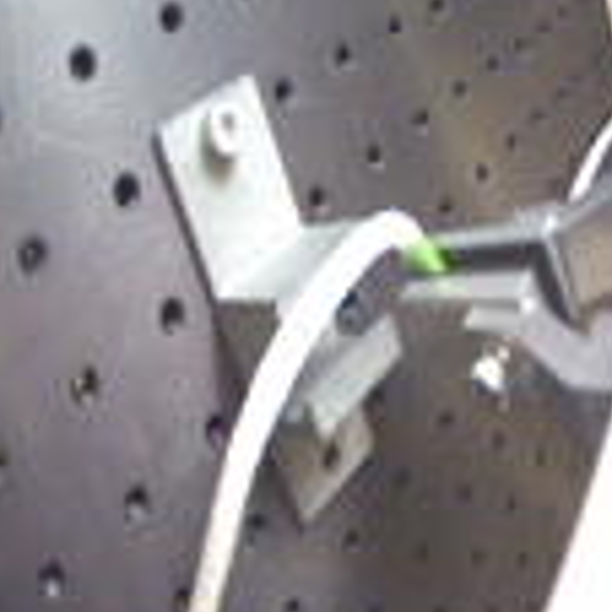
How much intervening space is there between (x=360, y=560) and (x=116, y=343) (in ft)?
0.294

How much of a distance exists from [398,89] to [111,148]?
3.64 inches

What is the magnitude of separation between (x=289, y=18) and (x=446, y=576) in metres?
0.149

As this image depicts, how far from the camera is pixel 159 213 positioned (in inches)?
4.98

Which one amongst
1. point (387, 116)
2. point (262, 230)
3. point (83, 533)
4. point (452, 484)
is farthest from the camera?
point (452, 484)

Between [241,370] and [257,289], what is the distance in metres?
0.022

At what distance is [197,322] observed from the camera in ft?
0.436

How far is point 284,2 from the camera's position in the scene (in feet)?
0.479

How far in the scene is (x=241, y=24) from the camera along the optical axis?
0.453ft

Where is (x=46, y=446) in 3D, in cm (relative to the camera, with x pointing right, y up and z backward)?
(-5.5, -2.3, -11.1)

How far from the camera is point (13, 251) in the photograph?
10.7cm

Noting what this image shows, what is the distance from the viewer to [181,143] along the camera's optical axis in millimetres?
126

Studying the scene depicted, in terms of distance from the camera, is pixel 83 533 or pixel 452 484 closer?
pixel 83 533

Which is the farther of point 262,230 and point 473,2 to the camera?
point 473,2

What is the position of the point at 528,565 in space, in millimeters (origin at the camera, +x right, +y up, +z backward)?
(97, -86, -227)

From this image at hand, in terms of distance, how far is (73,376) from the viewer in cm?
12.5

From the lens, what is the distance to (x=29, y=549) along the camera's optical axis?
0.108 metres

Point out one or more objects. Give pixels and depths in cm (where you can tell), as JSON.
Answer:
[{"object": "cable", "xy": [262, 403]}, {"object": "fixture", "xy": [230, 186], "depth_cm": 13.4}]
